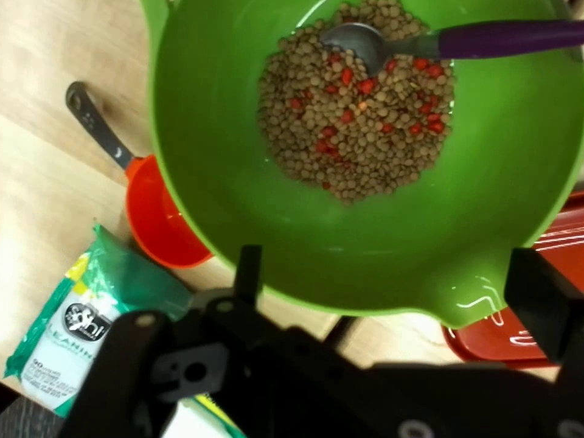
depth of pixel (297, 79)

around 25.7 centimetres

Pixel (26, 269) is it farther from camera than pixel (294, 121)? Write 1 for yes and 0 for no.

1

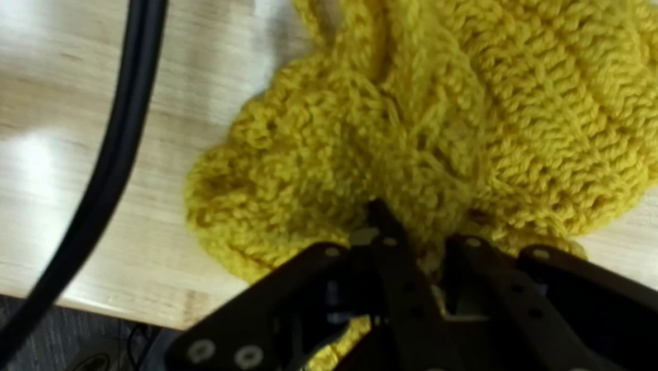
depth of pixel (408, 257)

around 11.6 centimetres

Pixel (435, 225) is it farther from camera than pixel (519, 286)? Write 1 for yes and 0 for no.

1

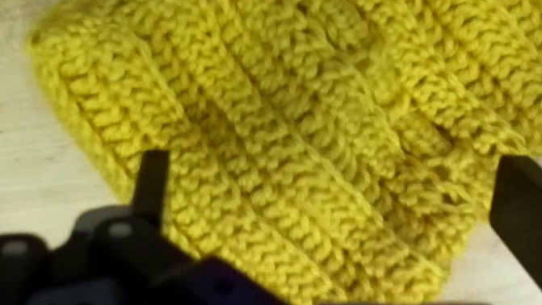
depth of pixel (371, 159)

around 21.6 centimetres

